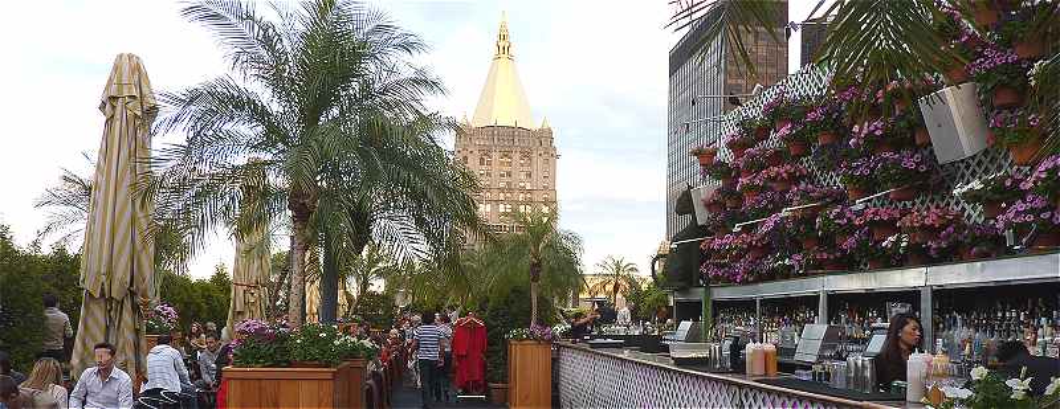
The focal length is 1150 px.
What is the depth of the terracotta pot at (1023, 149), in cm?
821.9
